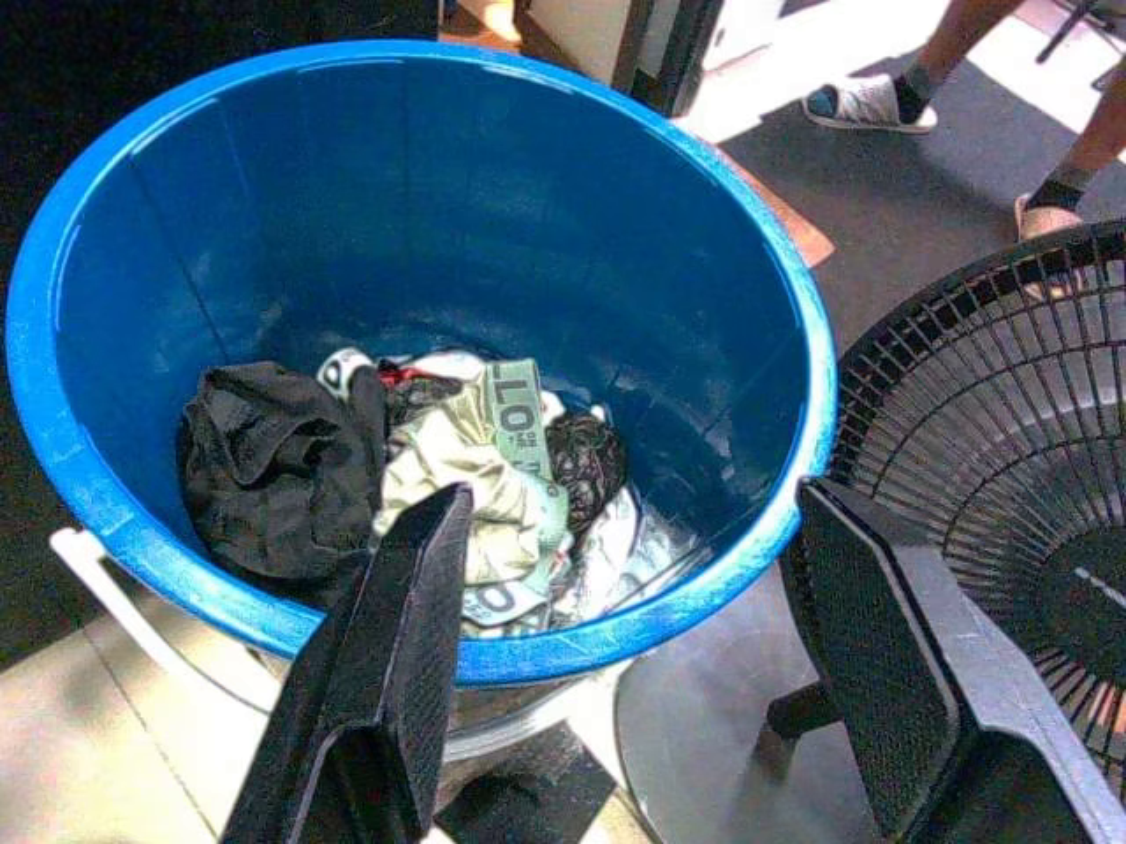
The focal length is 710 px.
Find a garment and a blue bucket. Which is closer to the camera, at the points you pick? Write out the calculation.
Garment: at (278, 458), depth ~ 34.1 cm
Blue bucket: at (389, 197), depth ~ 40.6 cm
Comparison: 34.1 < 40.6
Closer: garment
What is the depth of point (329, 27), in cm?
42.9
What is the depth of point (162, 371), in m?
0.330
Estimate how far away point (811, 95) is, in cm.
130.9
